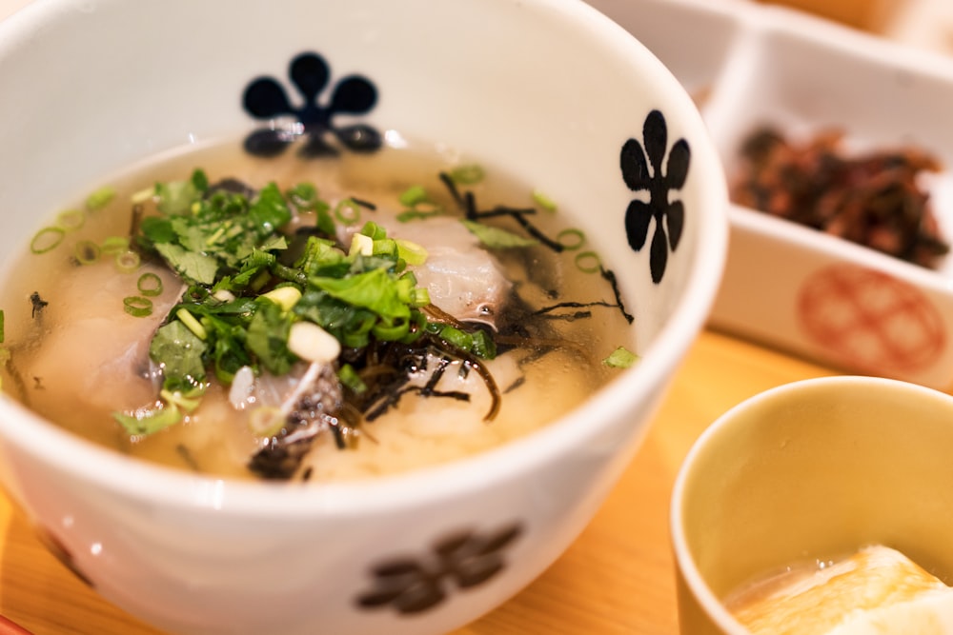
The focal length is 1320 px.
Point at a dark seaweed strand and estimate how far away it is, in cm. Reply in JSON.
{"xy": [497, 211], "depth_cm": 22.3}
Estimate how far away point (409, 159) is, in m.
0.233
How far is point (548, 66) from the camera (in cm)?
20.8
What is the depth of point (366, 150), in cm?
23.4
